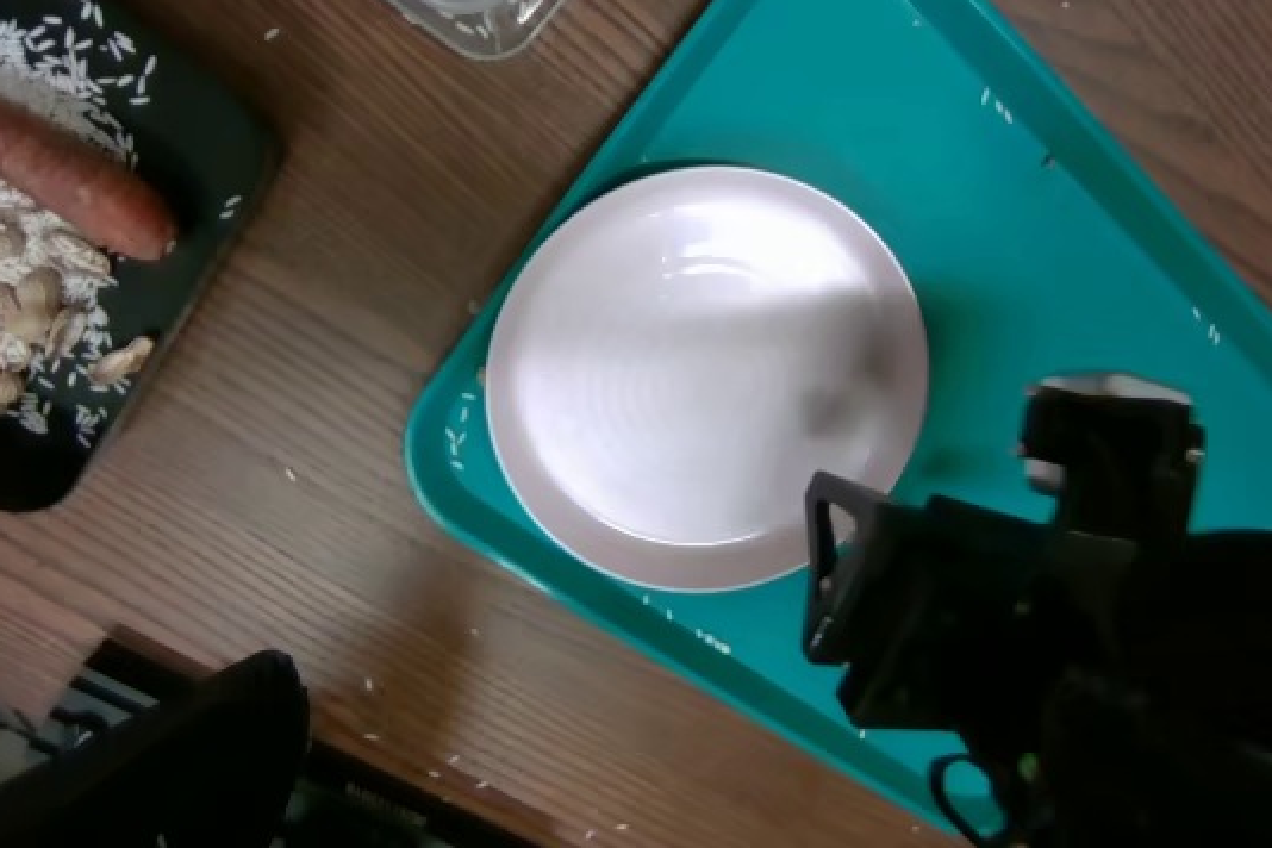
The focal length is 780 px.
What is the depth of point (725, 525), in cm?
36.4
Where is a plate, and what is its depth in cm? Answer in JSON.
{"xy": [708, 348], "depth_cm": 33.4}
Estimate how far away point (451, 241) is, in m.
0.311
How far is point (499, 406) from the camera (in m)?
0.325
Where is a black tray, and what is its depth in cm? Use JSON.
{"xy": [206, 144], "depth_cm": 28.2}
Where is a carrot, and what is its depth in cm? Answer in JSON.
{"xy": [67, 177], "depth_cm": 25.8}
